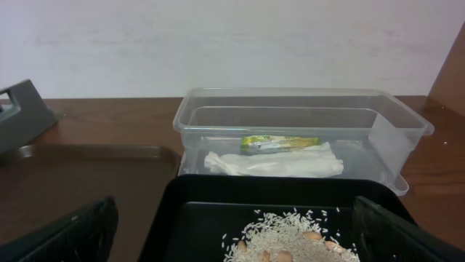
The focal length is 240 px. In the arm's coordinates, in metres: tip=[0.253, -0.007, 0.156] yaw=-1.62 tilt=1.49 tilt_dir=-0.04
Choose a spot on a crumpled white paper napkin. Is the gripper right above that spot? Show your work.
Crumpled white paper napkin: pixel (276, 164)
Going straight down, the gripper lands: below the image
Gap right in the image: about 0.061 m
Gap up in the image: about 0.212 m
Image right, in the arm's axes = (cos(yaw), sin(yaw)) = (cos(-1.62), sin(-1.62)) = (-0.049, -0.999)
Image up, in the arm's axes = (-sin(yaw), cos(yaw)) = (0.999, -0.049)
Move = gap right * image right + gap up * image up = 0.061 * (-0.049, -0.999) + 0.212 * (0.999, -0.049) = (0.209, -0.071) m
Goal = tip + move = (0.253, -0.007) + (0.209, -0.071) = (0.462, -0.078) m
Length of the move = sqrt(0.209^2 + (-0.071)^2) = 0.221 m
Lined up (within 0.02 m)? 0.221 >= 0.02, so no
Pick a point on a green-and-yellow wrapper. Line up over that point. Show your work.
Green-and-yellow wrapper: pixel (280, 143)
Going straight down, the gripper lands: below the image
Gap right in the image: about 0.074 m
Gap up in the image: about 0.265 m
Image right, in the arm's axes = (cos(yaw), sin(yaw)) = (cos(-1.62), sin(-1.62)) = (-0.049, -0.999)
Image up, in the arm's axes = (-sin(yaw), cos(yaw)) = (0.999, -0.049)
Move = gap right * image right + gap up * image up = 0.074 * (-0.049, -0.999) + 0.265 * (0.999, -0.049) = (0.261, -0.087) m
Goal = tip + move = (0.253, -0.007) + (0.261, -0.087) = (0.514, -0.094) m
Length of the move = sqrt(0.261^2 + (-0.087)^2) = 0.275 m
Already lined up (within 0.02 m)? 0.275 >= 0.02, so no
